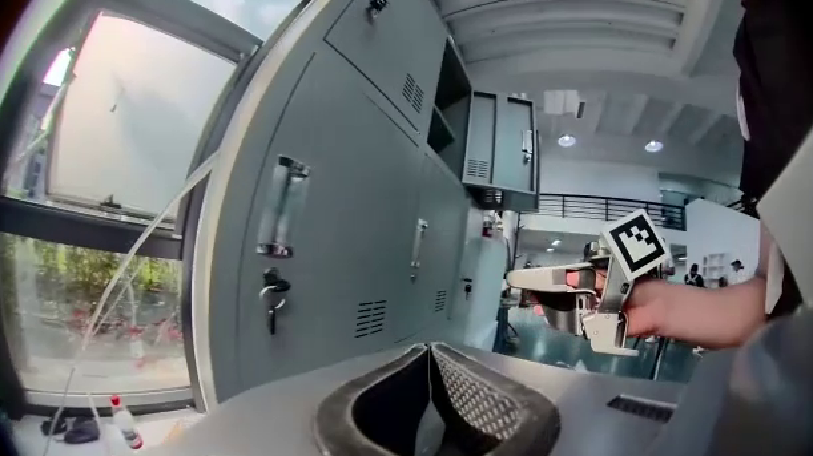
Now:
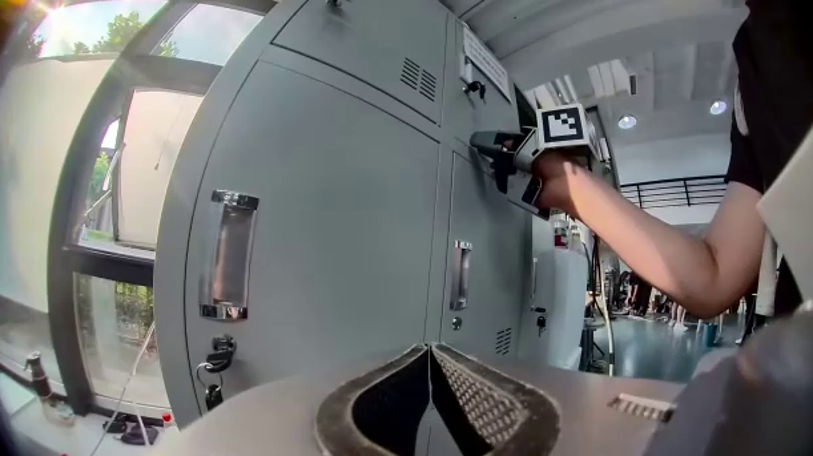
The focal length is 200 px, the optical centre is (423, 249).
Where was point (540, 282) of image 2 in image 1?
[469, 259]
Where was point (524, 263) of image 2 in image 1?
[460, 243]
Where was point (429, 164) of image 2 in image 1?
[410, 162]
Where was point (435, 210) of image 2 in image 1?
[410, 196]
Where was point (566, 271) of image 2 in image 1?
[488, 255]
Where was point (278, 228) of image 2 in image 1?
[321, 193]
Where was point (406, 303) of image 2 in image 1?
[387, 258]
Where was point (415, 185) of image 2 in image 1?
[401, 176]
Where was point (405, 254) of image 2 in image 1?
[390, 224]
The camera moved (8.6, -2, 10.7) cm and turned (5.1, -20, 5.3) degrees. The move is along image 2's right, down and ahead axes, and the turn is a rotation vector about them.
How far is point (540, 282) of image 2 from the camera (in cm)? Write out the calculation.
In image 1: (469, 259)
Lens distortion: too large to triangulate
Depth ≈ 55.0 cm
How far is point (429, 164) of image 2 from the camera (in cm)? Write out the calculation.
In image 1: (410, 162)
Lens distortion: small
Corrected for the turn = (410, 162) rotated by (-5.1, 20, -5.3) degrees = (473, 178)
Parallax in x = 473 − 429 = 44 px
Pixels from centre = 473 − 423 = 50 px
Depth = (focal length × move right − pixels from centre × move ahead) / parallax = (200 × 8.6 − 50 × 10.7) / 44 = (1720 − 535) / 44 = 1185 / 44 = 26.9 cm
